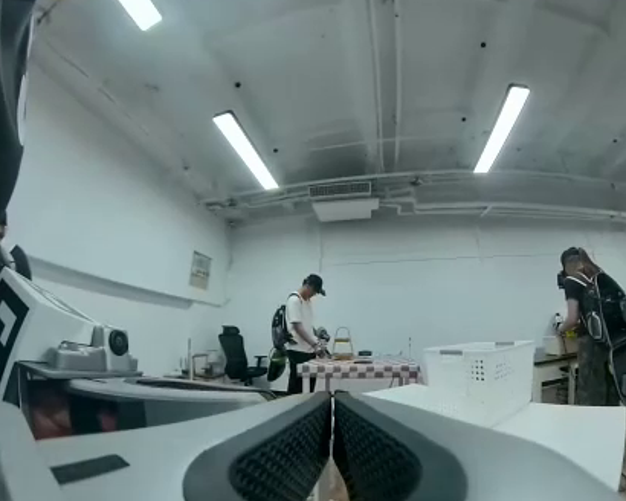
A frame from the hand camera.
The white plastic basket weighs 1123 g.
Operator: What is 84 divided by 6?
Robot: 84 divided by 6 is 14.
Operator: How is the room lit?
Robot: The room is lit by long, bright light fixtures on the ceiling.
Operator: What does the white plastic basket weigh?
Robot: 1123 g
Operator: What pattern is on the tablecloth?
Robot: The tablecloth has a checkered pattern.
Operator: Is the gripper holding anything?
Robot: No, the gripper doesn't appear to be holding anything.
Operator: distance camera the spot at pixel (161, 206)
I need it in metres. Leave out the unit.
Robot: 2.82
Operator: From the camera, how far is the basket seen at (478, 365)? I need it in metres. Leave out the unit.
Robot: 0.42
